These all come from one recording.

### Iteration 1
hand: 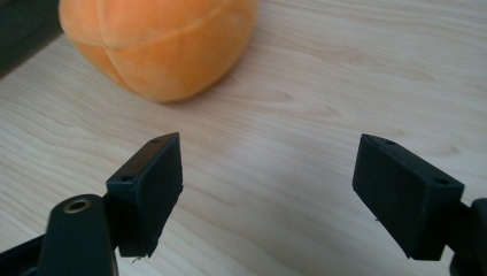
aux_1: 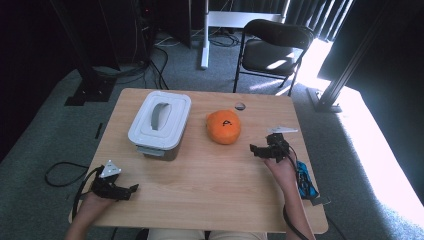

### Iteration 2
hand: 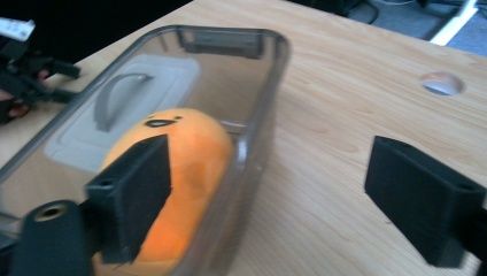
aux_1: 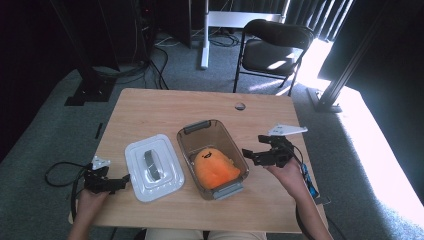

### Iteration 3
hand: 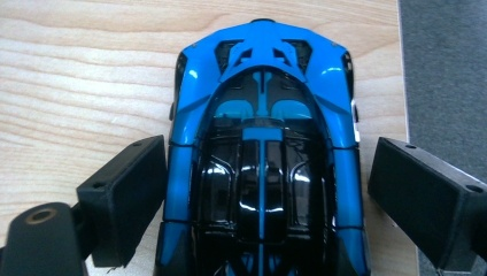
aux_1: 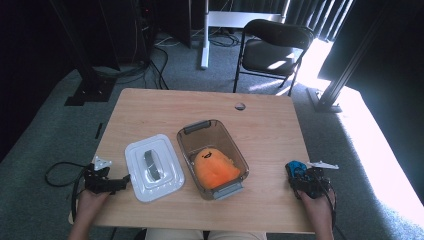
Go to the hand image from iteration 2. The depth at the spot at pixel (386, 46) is 15.7 inches.
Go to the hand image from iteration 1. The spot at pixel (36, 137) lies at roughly 8.2 inches from the camera.
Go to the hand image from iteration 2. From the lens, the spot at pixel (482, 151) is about 10.4 inches away.
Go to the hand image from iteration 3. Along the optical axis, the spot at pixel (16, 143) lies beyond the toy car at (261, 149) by 1.6 inches.
